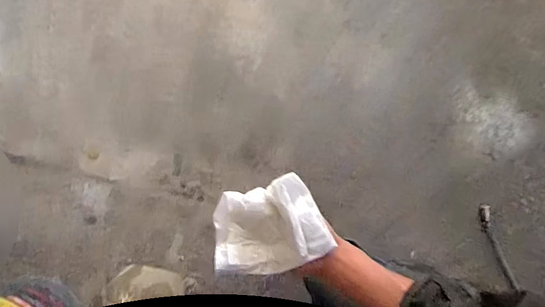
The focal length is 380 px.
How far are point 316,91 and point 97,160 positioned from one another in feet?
2.072

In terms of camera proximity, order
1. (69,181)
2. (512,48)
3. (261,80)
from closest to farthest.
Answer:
(69,181), (261,80), (512,48)

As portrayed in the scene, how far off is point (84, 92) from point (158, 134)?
223 millimetres

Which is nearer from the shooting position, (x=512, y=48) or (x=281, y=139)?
(x=281, y=139)

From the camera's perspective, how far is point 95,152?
100.0 centimetres

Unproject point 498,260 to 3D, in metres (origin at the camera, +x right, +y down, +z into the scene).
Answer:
(0.683, 0.323, 1.159)

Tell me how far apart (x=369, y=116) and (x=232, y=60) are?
1.408 ft

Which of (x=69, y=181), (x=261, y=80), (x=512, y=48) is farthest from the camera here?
(x=512, y=48)

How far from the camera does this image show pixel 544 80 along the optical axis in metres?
1.255

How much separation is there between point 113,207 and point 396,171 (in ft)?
2.612

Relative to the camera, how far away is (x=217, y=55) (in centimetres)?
107.2

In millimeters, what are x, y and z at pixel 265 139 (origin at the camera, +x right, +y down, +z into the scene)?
(-19, -38, 1091)

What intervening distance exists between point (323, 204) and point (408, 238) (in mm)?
270

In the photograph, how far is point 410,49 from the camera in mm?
1146

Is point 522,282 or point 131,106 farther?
point 522,282

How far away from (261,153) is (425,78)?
0.553 metres

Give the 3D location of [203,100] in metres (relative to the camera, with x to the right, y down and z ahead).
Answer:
(-0.189, -0.145, 1.052)

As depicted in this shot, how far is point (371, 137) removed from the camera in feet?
3.700

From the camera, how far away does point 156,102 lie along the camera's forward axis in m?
1.033

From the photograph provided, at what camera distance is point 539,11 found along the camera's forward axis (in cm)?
128.4

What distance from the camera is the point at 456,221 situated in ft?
3.803

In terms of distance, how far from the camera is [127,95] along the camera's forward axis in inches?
40.34
